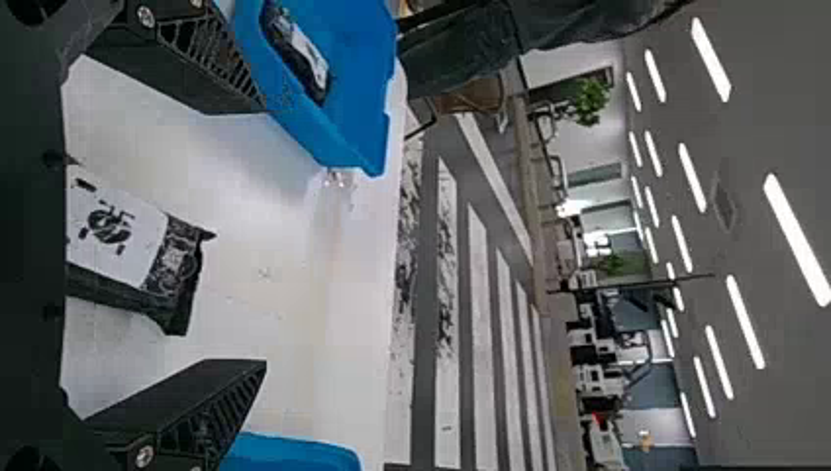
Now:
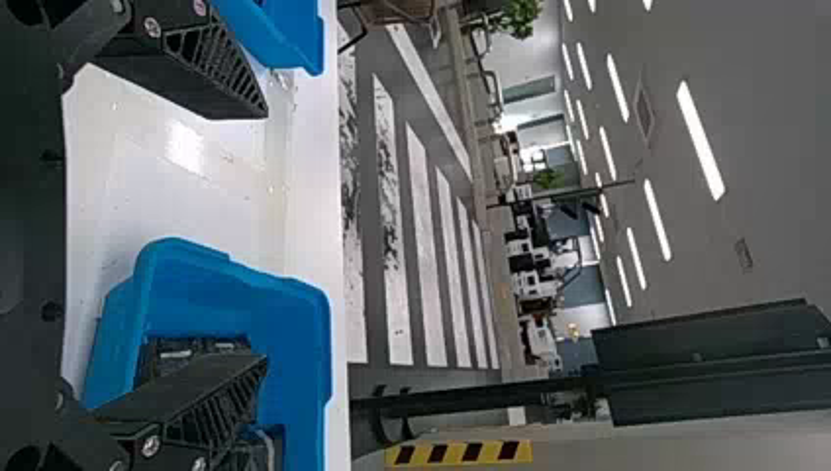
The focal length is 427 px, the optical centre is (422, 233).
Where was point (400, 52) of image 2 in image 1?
[467, 137]
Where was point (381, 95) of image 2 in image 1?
[445, 177]
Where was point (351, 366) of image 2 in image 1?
[391, 467]
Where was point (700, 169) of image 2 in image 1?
[798, 269]
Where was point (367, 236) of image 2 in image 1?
[421, 320]
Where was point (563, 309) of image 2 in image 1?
[630, 410]
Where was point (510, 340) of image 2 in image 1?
[570, 445]
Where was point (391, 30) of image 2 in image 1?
[459, 117]
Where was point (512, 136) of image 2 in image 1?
[576, 220]
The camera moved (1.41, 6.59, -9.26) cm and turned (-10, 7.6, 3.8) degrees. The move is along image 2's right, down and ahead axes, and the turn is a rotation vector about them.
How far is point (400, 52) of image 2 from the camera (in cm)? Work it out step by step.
Same point in image 1: (467, 137)
Lens distortion: small
With the camera's turn undone = (467, 137) rotated by (10, -7.6, -3.8) degrees = (402, 54)
Shift in x = 402 - 400 = 2 px, too small to triangulate
Estimated depth ≈ 440.4 cm
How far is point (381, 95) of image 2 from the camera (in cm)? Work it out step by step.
Same point in image 1: (445, 177)
Lens distortion: small
With the camera's turn undone = (445, 177) rotated by (10, -7.6, -3.8) degrees = (381, 99)
Shift in y = 99 - 95 = 4 px, too small to triangulate
Estimated depth ≈ 349.2 cm
